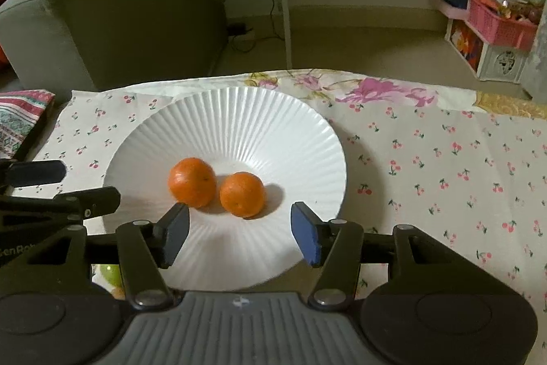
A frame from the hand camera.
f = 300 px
| the orange fruit at (191, 180) physical width | 0.040 m |
| the orange fruit at (191, 180)-the white ribbed plate at (263, 132) closer to camera | the orange fruit |
